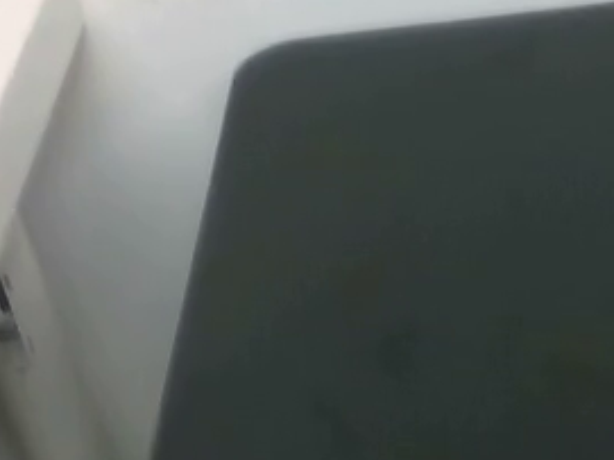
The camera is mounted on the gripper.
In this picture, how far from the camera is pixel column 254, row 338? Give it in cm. 54.2 cm
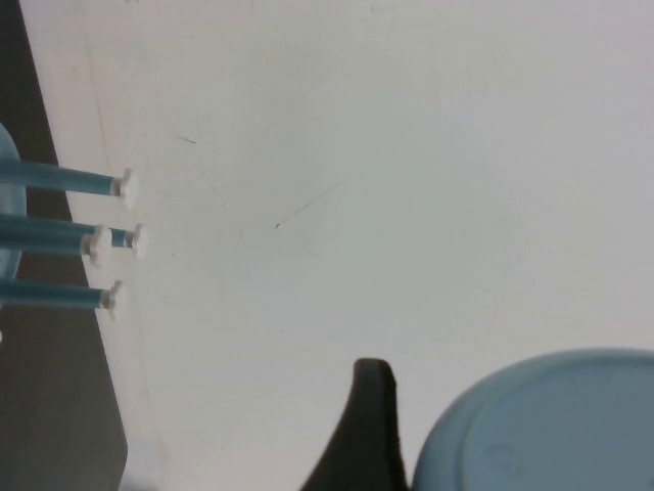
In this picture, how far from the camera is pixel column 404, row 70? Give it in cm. 60.6 cm
